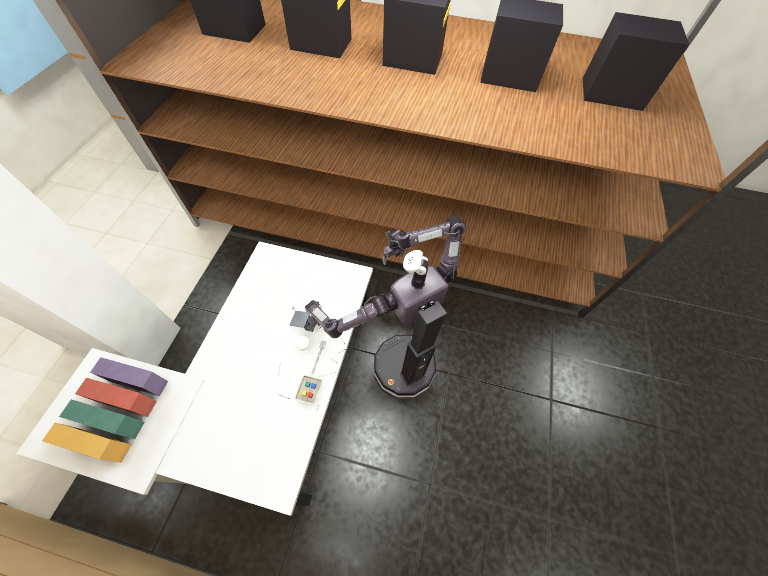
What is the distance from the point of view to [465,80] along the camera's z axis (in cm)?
259.9

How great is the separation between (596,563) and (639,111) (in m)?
3.174

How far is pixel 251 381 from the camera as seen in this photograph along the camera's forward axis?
2337 millimetres

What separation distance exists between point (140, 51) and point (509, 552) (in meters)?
4.532

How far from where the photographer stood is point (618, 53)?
2.235m

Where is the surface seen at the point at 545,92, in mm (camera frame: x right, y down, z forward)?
(1150, -1392, 2552)

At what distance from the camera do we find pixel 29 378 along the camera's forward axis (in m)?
3.060

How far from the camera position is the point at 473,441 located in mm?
2921

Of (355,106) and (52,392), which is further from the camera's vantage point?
(52,392)

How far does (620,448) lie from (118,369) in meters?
3.696

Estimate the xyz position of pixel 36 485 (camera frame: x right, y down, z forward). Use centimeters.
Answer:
(-258.1, 146.7, 266.3)

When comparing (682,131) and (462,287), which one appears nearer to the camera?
(682,131)

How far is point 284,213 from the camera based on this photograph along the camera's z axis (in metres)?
3.816

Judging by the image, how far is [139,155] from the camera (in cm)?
419.9

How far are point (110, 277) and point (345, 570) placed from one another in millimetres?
2587

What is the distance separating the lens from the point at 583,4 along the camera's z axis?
345.2 centimetres

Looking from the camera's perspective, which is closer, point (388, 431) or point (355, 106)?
point (355, 106)

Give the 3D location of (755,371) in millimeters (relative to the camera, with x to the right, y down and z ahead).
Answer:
(3424, 770, 3304)

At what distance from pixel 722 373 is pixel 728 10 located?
3287 millimetres

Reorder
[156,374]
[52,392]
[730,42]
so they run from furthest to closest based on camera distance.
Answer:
1. [730,42]
2. [52,392]
3. [156,374]

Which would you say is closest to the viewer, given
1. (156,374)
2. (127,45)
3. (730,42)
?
(156,374)

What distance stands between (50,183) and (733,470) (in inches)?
289.97

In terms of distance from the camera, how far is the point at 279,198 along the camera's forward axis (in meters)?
3.248
